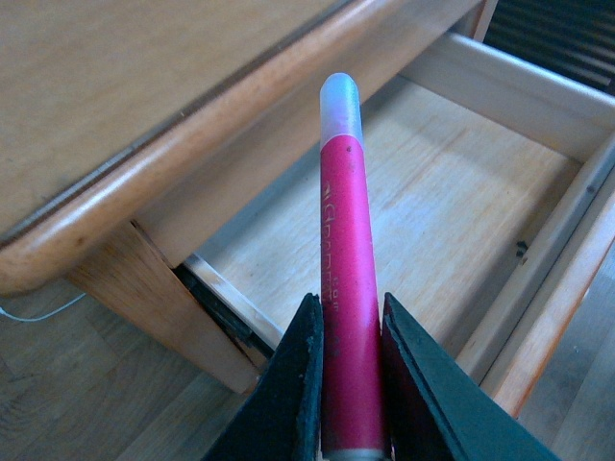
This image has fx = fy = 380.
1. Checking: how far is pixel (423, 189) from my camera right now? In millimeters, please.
377
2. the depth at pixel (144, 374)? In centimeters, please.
60.6
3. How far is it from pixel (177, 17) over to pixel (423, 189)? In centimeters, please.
26.5
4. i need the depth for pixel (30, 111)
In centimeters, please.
16.3
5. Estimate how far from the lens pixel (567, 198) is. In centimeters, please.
31.7
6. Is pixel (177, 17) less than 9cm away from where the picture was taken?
No
